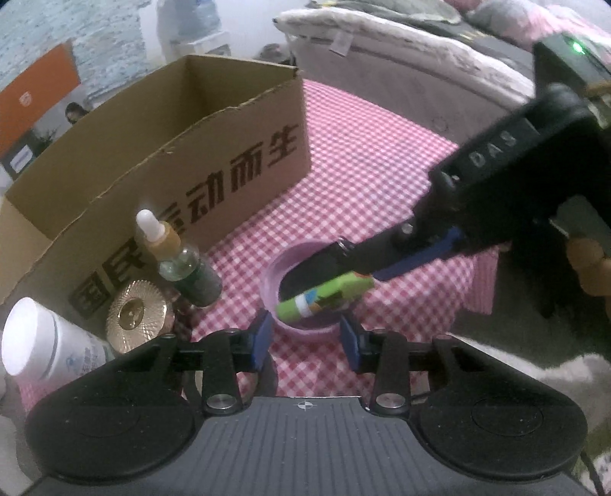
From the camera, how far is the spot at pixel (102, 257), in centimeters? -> 15.8 cm
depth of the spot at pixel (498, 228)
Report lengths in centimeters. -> 11.3 cm
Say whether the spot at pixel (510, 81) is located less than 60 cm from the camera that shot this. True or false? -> true
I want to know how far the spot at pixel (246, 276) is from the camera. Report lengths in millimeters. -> 224 mm
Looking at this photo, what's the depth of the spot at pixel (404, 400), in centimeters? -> 6.1 cm
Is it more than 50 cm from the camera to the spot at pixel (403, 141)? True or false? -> false
